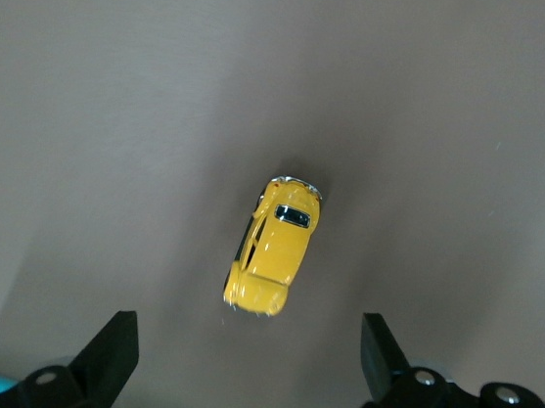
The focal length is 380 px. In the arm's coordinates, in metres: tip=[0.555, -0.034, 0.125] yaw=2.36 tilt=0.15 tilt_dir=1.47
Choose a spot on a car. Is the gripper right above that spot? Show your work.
Car: pixel (274, 247)
Where the gripper would land: (245, 233)
Gap right in the picture ~ 0.018 m
Gap up in the picture ~ -0.006 m
Picture right, in the arm's axes = (cos(yaw), sin(yaw)) = (cos(2.36), sin(2.36)) = (-0.710, 0.704)
Picture up, in the arm's axes = (-sin(yaw), cos(yaw)) = (-0.704, -0.710)
Move = gap right * picture right + gap up * picture up = 0.018 * (-0.710, 0.704) + (-0.006) * (-0.704, -0.710) = (-0.009, 0.017) m
Goal = tip + move = (0.555, -0.034) + (-0.009, 0.017) = (0.546, -0.017) m
Length of the move = sqrt((-0.009)**2 + 0.017**2) = 0.019 m
Lined up (within 0.02 m)? 0.019 < 0.02, so yes
